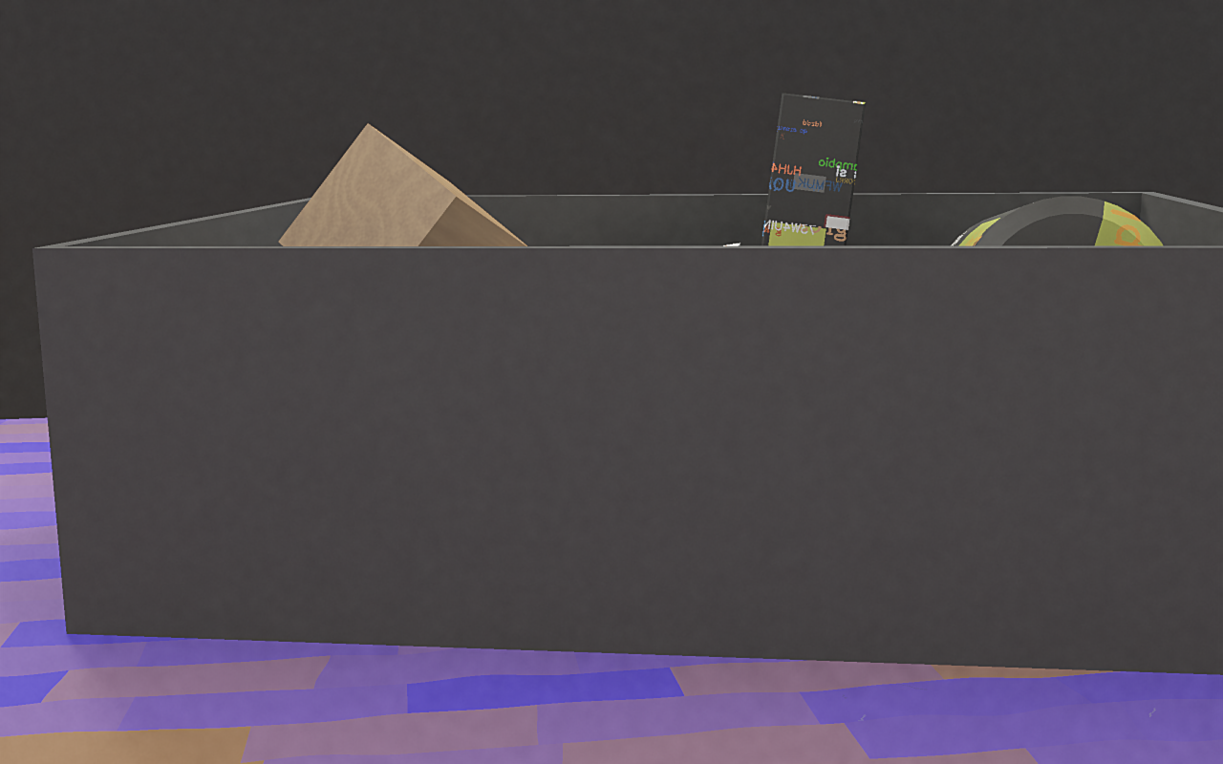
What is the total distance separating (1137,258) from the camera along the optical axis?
0.38 meters

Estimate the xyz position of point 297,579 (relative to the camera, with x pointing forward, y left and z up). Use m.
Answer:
(0.429, 0.095, -0.060)

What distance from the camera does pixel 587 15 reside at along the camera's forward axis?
109.2 centimetres

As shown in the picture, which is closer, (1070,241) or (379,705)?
(379,705)

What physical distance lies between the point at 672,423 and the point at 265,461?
0.12 meters

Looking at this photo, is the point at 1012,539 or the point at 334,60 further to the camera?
the point at 334,60

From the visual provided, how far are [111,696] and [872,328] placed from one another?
0.23m

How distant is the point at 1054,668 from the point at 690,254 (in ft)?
0.52

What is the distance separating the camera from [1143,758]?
349mm

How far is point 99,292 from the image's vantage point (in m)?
0.42

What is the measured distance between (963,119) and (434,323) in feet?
2.72

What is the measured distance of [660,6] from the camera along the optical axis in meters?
1.10

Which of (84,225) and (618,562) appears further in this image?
(84,225)

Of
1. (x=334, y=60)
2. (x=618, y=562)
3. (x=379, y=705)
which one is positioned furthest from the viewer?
(x=334, y=60)

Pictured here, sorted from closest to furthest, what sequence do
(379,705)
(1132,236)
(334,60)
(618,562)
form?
(379,705)
(618,562)
(1132,236)
(334,60)

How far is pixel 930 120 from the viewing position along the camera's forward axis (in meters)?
1.14

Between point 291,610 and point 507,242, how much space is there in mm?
138

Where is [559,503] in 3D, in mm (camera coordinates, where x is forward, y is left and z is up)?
(414, 15, -36)

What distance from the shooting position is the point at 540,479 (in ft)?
1.36

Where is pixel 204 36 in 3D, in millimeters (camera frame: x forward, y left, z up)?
(1061, 303, 258)

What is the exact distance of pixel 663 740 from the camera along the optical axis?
362 millimetres

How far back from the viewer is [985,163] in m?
1.15

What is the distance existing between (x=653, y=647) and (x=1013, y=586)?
0.10 metres
